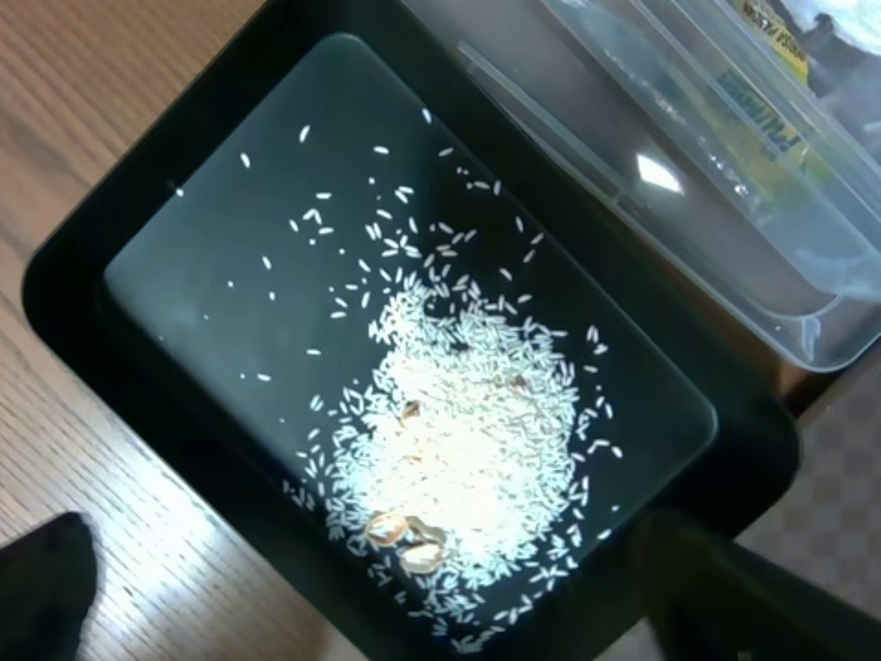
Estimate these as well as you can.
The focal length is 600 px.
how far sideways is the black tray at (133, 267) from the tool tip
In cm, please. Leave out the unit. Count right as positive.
-10.2
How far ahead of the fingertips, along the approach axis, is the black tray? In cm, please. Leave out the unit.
18.3
